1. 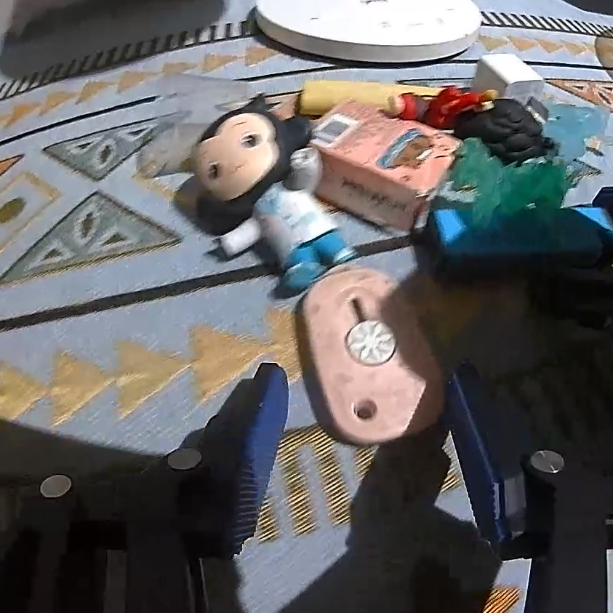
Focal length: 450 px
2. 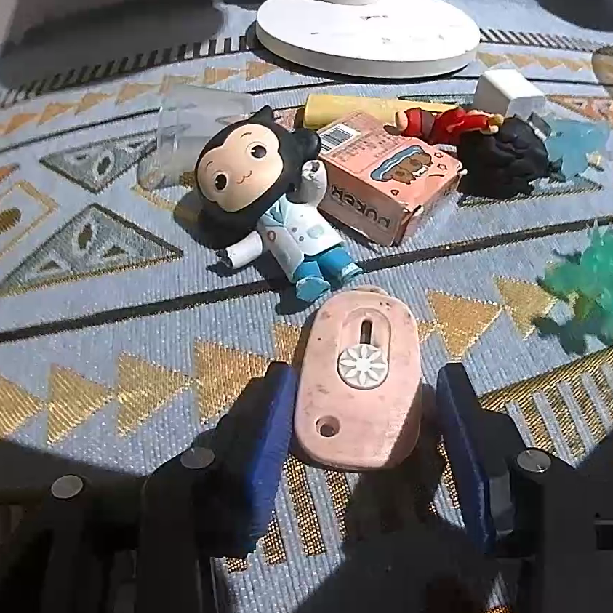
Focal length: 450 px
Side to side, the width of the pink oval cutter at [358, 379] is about 3.4 cm.
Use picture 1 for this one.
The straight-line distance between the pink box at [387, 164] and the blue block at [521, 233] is 5.5 cm.
